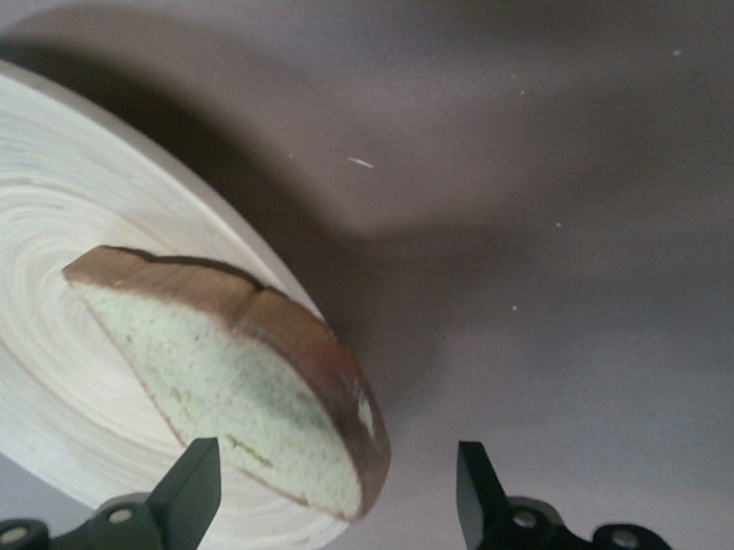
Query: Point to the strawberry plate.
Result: Not in frame
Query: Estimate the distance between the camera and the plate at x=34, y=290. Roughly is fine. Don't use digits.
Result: Twenty-seven centimetres
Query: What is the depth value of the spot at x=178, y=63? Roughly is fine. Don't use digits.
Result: Eighteen centimetres
